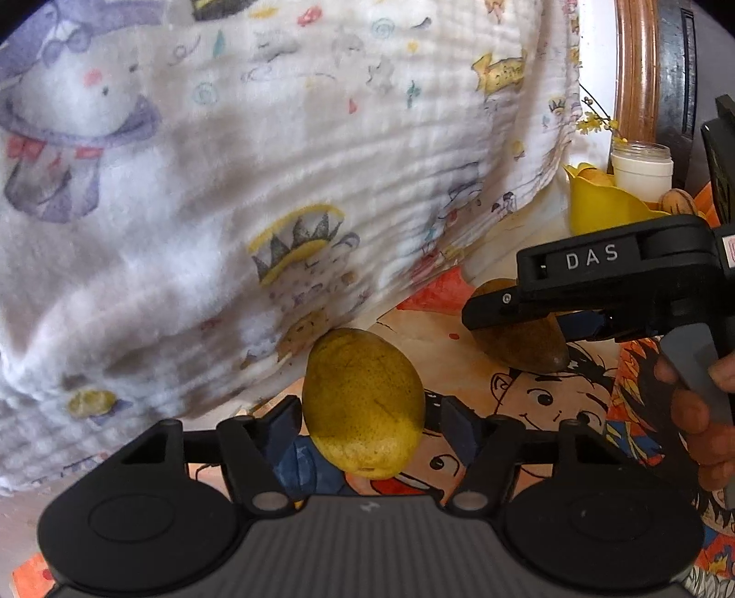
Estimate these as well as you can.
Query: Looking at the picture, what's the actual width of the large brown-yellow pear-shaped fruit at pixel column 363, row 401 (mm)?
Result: ~50 mm
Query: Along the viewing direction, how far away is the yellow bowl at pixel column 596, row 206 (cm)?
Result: ~30.4 cm
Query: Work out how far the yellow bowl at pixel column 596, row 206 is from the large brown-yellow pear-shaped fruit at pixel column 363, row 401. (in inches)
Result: ~13.7 in
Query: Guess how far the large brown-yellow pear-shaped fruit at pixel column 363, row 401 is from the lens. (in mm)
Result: ~123 mm
